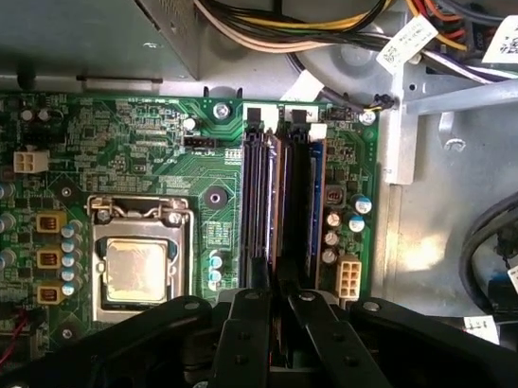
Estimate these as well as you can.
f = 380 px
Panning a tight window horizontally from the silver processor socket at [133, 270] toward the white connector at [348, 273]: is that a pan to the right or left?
Right
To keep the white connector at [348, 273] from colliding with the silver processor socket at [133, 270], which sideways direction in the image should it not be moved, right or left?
Left
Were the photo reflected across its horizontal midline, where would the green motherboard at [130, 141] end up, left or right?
Left
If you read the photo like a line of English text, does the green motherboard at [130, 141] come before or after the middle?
Before
